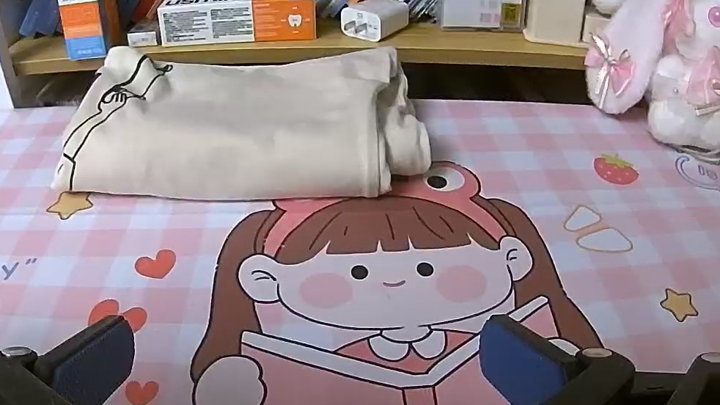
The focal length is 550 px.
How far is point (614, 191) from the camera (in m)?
0.344
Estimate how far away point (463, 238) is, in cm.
31.5
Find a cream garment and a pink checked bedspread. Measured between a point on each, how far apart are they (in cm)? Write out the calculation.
Cream garment: at (336, 126), depth ≈ 34.6 cm
Pink checked bedspread: at (678, 258), depth ≈ 28.5 cm
Offset in the image plane ≈ 23.0 cm
Depth offset = 34.6 − 28.5 = 6.1 cm
Total distance = √(offset in the image plane² + depth offset²) = √(23.0² + 6.1²) = 23.8 cm
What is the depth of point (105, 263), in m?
0.310
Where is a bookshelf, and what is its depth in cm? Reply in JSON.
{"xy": [421, 43], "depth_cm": 46.6}
